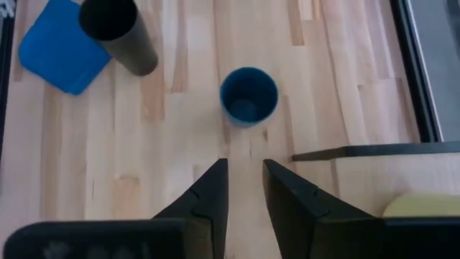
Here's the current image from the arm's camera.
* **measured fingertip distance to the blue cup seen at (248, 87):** 28 cm
